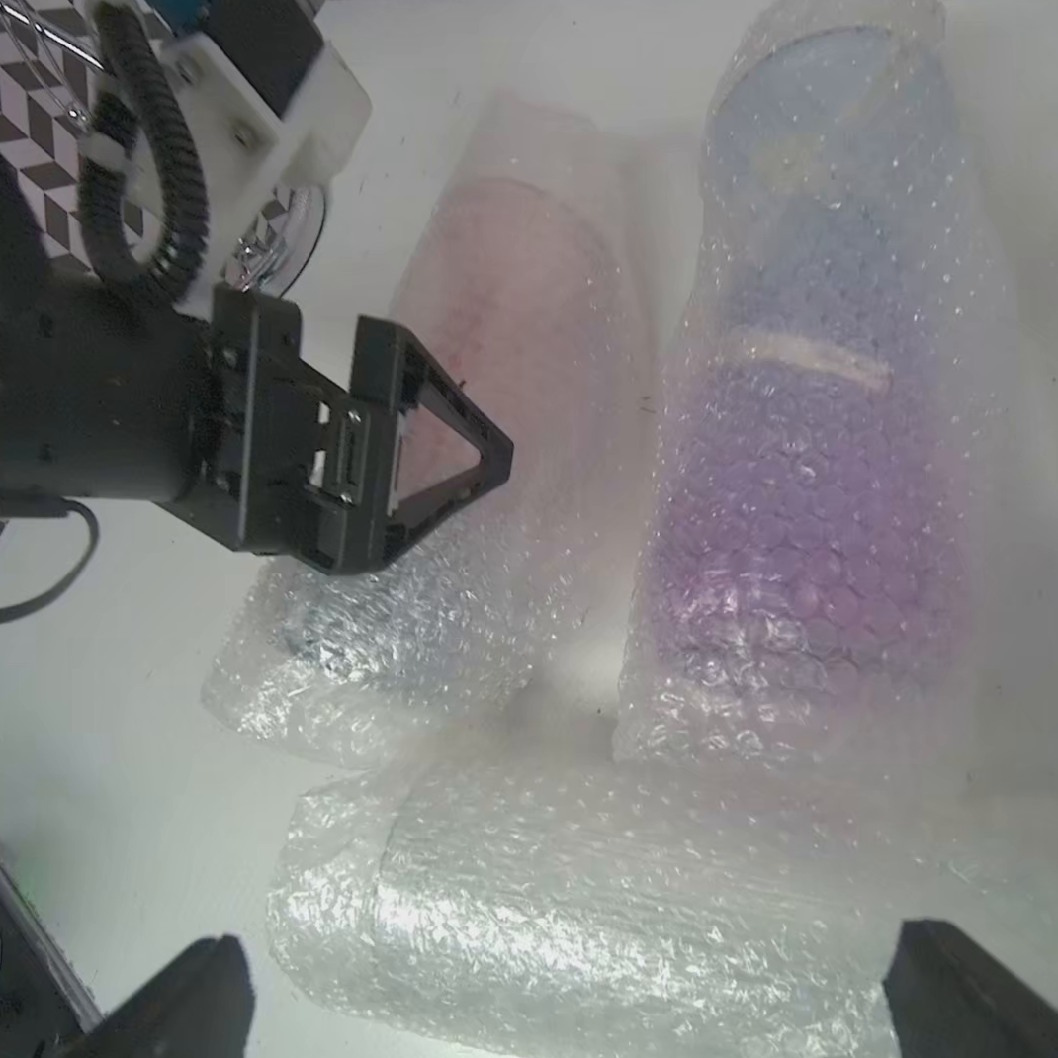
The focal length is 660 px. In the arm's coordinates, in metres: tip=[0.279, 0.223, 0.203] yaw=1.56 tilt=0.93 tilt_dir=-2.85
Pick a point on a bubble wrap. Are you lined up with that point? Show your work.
Bubble wrap: at (356, 662)
Going straight down, the gripper lands at: (645, 931)
Gap right in the picture ≈ -0.116 m
Gap up in the picture ≈ 0.089 m
Picture right, in the arm's axes = (cos(yaw), sin(yaw)) = (cos(1.56), sin(1.56)) = (0.011, 1.000)
Picture up, in the arm's axes = (-sin(yaw), cos(yaw)) = (-1.000, 0.011)
Move = gap right × picture right + gap up × picture up = -0.116 × (0.011, 1.000) + 0.089 × (-1.000, 0.011) = (-0.090, -0.115) m
Goal = tip + move = (0.279, 0.223) + (-0.090, -0.115) = (0.189, 0.108) m
Distance to move = √((-0.090)² + (-0.115)²) = 0.146 m
Lined up (within 0.02 m)? 0.146 ≥ 0.02, so no
